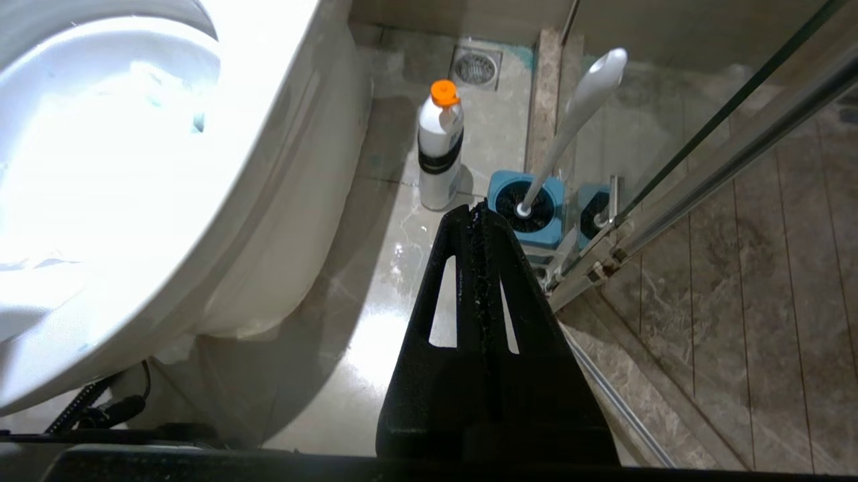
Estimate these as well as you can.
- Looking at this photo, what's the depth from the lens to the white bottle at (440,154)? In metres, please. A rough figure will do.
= 0.59
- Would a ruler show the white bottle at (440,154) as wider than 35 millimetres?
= yes
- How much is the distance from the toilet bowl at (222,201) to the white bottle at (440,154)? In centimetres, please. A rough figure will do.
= 33
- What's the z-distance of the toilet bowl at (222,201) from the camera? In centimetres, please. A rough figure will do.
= 32
